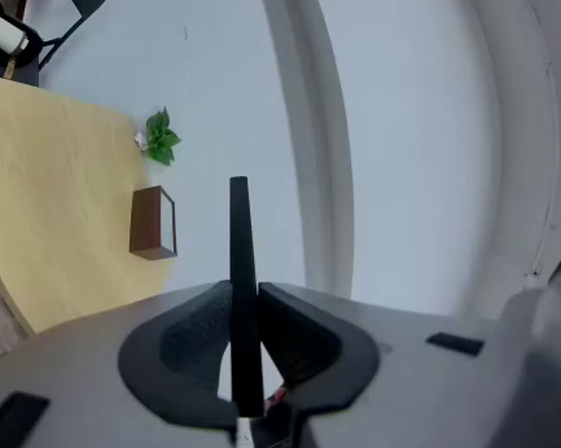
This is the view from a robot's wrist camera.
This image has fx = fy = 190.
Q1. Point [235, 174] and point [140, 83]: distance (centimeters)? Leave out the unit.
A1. 54.9

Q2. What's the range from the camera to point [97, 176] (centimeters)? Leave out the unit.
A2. 34.3

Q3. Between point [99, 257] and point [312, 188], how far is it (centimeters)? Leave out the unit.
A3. 80.9

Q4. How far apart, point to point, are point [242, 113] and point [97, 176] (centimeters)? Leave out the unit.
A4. 56.5

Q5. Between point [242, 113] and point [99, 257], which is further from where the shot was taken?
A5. point [242, 113]

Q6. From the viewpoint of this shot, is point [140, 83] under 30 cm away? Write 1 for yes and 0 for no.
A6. 0

